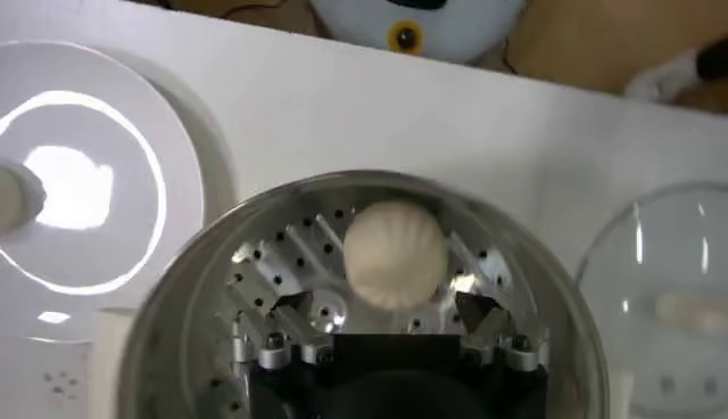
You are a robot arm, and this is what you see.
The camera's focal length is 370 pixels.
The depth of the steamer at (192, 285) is 27.0 centimetres.
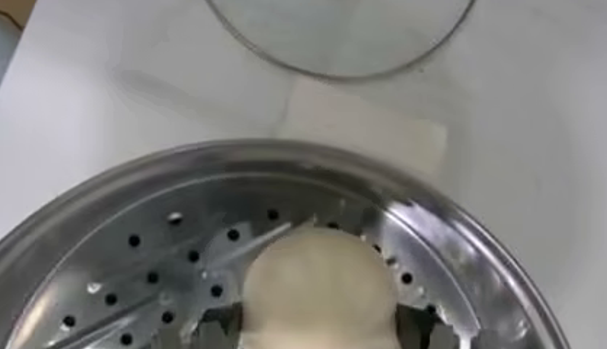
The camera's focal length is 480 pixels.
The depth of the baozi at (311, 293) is 21.9 centimetres.
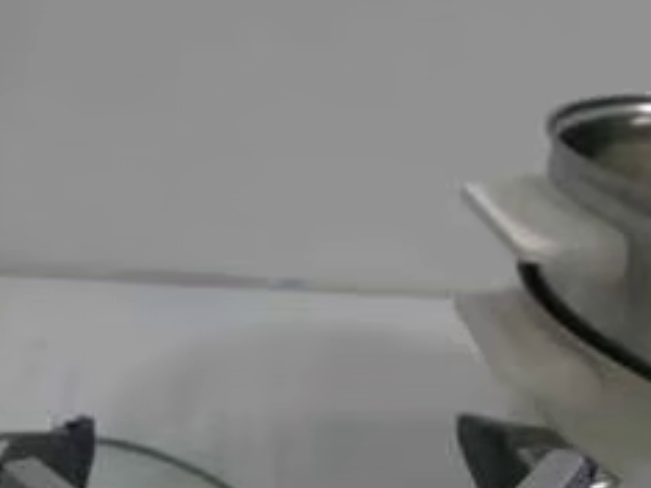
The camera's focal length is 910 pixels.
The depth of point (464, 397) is 64.2 centimetres.
